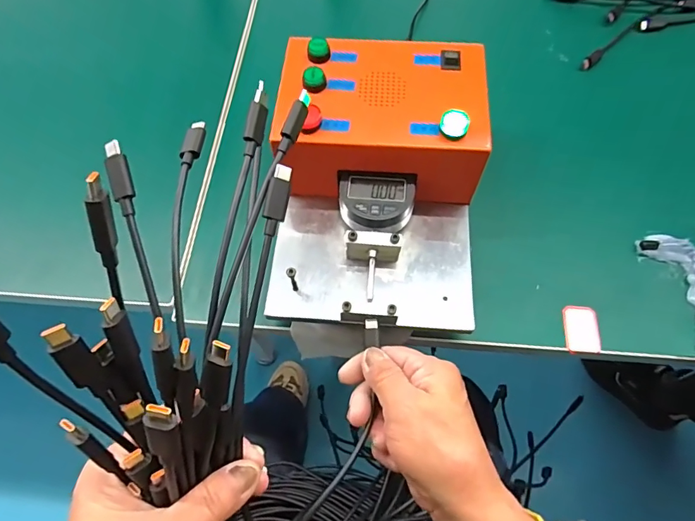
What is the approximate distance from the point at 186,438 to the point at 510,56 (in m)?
0.463

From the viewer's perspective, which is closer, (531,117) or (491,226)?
(491,226)

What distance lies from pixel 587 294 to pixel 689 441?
919 mm

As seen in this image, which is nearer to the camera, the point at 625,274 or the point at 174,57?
the point at 625,274

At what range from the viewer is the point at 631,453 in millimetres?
1042

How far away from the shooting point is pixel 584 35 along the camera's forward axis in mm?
471

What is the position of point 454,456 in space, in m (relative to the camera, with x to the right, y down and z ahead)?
(0.056, 0.103, 0.233)

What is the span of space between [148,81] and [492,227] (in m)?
1.032

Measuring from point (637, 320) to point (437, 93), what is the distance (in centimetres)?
22.6

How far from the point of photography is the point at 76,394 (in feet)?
0.549

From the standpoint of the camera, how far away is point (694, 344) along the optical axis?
0.325 meters

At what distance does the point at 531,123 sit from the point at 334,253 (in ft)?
0.826

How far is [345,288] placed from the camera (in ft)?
1.066

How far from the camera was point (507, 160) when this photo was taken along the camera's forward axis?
422mm

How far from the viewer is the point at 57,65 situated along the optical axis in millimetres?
1061

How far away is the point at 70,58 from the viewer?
3.423ft

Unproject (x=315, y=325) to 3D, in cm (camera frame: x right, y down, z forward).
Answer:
(-2.4, 5.0, 33.5)

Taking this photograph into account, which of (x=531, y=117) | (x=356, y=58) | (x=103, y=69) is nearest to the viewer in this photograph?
(x=356, y=58)

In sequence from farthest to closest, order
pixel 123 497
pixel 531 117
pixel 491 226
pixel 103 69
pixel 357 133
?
pixel 103 69
pixel 531 117
pixel 491 226
pixel 357 133
pixel 123 497

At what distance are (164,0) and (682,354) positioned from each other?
1151 millimetres

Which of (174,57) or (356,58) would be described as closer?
(356,58)

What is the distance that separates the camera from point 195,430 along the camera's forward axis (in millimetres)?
183

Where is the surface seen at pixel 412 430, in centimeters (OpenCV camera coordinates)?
(3.5, 9.2, 24.1)
